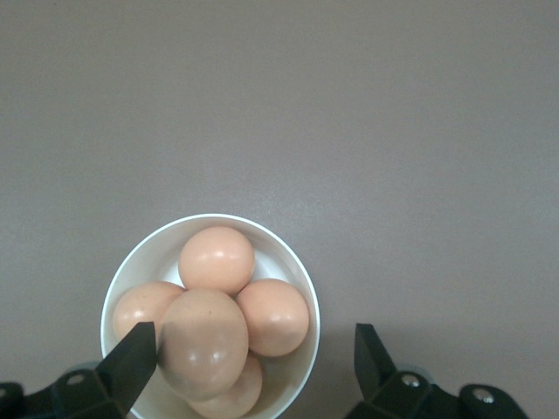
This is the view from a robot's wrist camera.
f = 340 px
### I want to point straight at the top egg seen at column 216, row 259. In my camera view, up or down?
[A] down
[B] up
B

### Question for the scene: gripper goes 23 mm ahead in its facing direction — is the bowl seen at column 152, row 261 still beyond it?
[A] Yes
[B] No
A

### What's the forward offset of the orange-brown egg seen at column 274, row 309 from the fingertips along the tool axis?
14 mm

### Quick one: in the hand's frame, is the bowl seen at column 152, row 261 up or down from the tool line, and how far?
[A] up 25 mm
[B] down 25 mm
A

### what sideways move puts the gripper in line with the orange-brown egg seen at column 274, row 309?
right 7 mm

